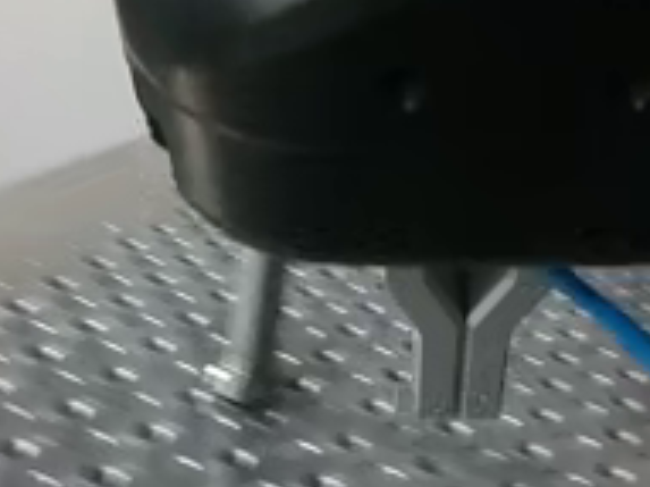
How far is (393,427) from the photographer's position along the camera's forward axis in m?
0.244

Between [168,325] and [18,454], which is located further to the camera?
[168,325]

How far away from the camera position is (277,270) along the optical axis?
9.27 inches

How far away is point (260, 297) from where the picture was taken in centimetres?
23.8

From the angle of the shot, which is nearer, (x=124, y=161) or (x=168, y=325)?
(x=168, y=325)

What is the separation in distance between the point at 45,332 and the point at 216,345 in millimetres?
43

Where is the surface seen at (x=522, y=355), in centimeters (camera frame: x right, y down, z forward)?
(5.7, 3.2, 29.3)

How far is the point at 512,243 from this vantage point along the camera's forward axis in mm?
95

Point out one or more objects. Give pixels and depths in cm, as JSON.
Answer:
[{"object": "upright post", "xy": [256, 338], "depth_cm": 24.1}]

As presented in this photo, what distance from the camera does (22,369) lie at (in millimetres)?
246

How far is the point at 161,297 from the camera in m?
0.297

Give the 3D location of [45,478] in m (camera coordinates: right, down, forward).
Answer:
(-0.055, 0.047, 0.205)

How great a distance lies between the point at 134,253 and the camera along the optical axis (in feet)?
1.066

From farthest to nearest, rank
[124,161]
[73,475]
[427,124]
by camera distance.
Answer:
1. [124,161]
2. [73,475]
3. [427,124]

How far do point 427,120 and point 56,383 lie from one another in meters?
0.178

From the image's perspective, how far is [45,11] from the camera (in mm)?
1295

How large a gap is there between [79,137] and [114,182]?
975 mm
